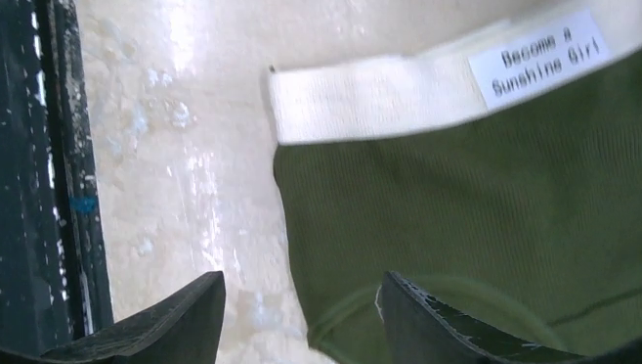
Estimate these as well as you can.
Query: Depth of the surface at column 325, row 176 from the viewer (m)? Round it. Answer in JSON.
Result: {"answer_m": 0.23}
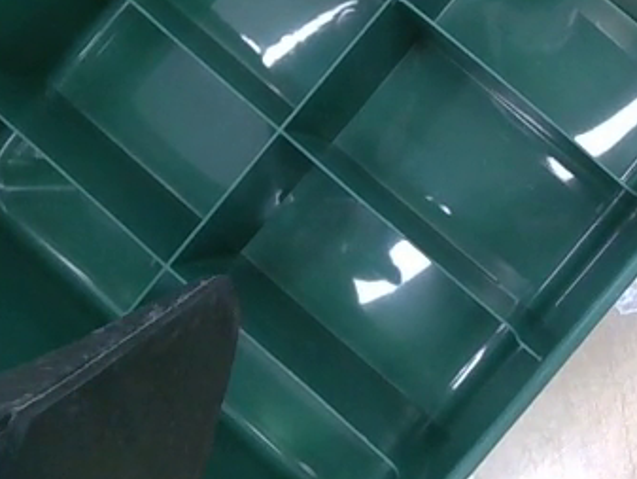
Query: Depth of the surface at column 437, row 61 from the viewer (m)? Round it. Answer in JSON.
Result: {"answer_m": 0.33}
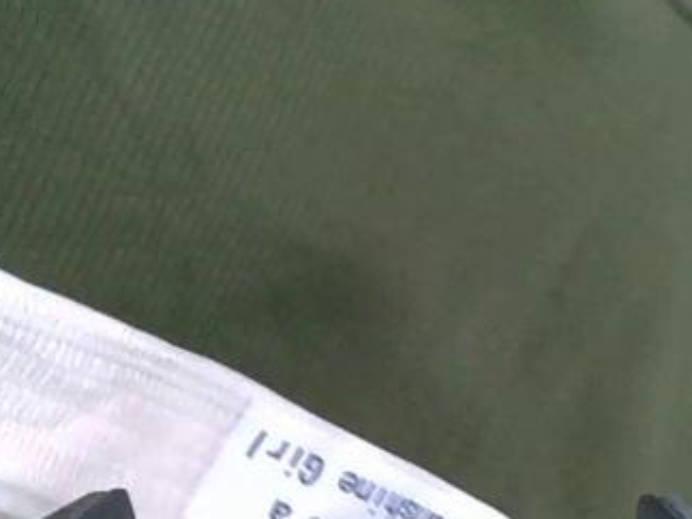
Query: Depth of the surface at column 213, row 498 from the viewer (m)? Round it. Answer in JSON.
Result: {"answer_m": 0.19}
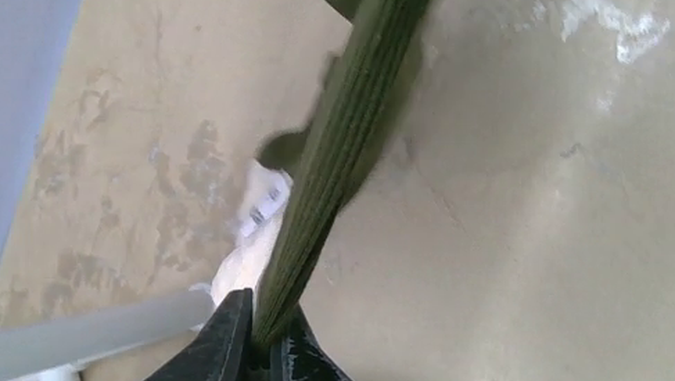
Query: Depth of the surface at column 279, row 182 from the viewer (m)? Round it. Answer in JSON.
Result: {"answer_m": 0.46}
